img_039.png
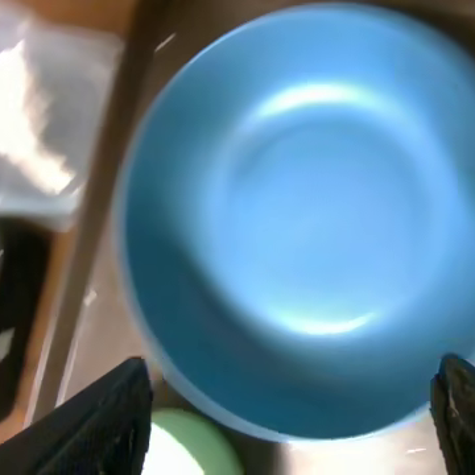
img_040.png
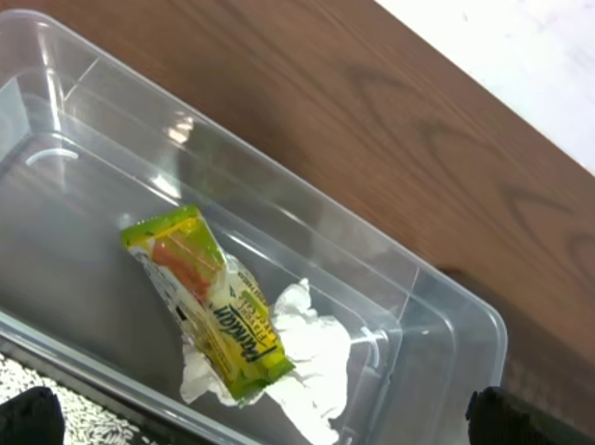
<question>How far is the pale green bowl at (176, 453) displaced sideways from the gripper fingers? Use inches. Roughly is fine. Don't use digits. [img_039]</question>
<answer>Left two inches.</answer>
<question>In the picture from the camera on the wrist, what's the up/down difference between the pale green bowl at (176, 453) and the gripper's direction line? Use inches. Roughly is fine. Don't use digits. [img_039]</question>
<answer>Down five inches.</answer>
